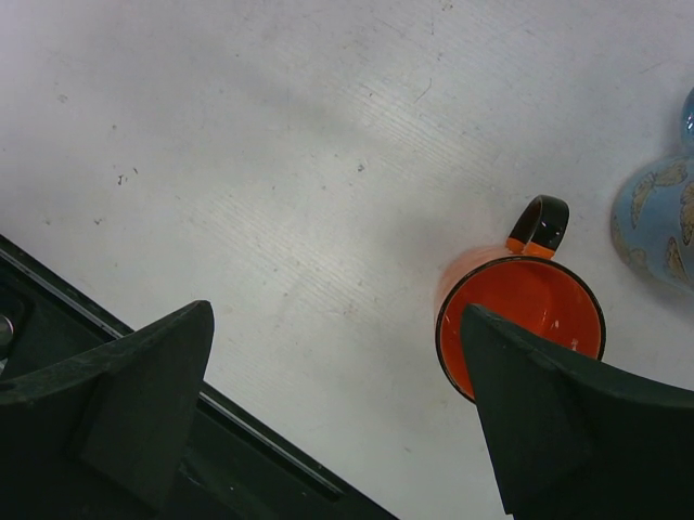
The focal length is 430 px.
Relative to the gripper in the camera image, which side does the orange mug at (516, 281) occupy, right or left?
right

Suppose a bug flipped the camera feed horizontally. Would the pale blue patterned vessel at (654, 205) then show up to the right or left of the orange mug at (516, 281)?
left

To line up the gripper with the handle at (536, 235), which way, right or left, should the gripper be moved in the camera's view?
right

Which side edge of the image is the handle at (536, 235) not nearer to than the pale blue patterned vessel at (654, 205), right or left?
right

